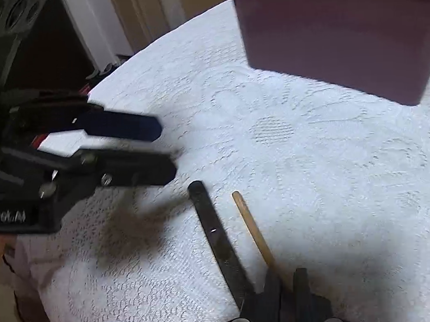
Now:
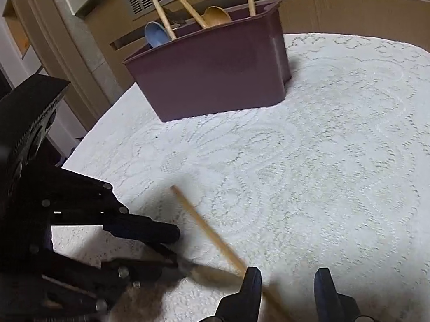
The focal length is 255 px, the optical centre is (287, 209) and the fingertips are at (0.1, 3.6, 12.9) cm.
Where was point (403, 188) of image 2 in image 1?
out of view
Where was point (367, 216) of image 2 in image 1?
out of view
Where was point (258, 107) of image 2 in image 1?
[389, 100]
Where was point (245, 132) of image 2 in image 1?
[376, 128]
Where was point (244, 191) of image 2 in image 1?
[380, 219]
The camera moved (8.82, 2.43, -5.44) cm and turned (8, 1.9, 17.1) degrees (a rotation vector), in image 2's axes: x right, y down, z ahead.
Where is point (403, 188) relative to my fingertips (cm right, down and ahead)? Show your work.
In image 1: out of view, so can't triangulate
Depth: about 17.4 cm
Right of the camera: about 8.5 cm
Down from the camera: about -1.5 cm
From the fingertips = (right, down, depth) - fingertips = (8.5, -1.5, 17.4) - (0.1, 3.6, 12.9) = (8.4, -5.1, 4.5) cm
Would the fingertips close on that exact spot? no
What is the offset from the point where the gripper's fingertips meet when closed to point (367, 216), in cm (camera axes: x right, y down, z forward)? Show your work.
In image 1: out of view, so can't triangulate
Depth: about 16.7 cm
Right of the camera: about 5.4 cm
Down from the camera: about 0.5 cm
From the fingertips = (right, down, depth) - fingertips = (5.4, 0.5, 16.7) - (0.1, 3.6, 12.9) = (5.3, -3.1, 3.8) cm
Would the fingertips close on that exact spot? no
